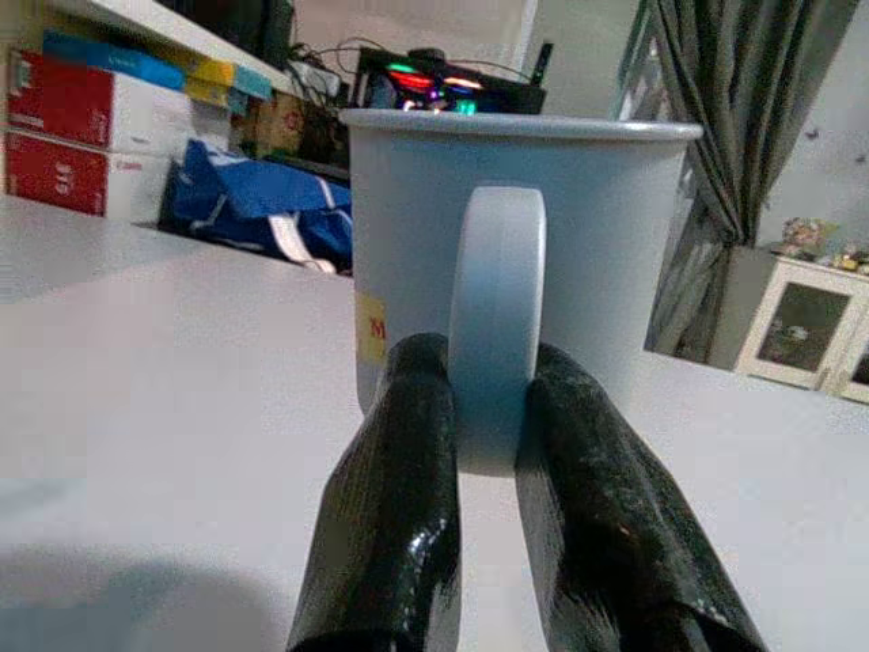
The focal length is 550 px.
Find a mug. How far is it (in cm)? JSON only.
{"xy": [511, 231], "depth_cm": 8.6}
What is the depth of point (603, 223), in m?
0.108
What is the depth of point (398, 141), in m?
0.111
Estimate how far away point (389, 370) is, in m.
0.088
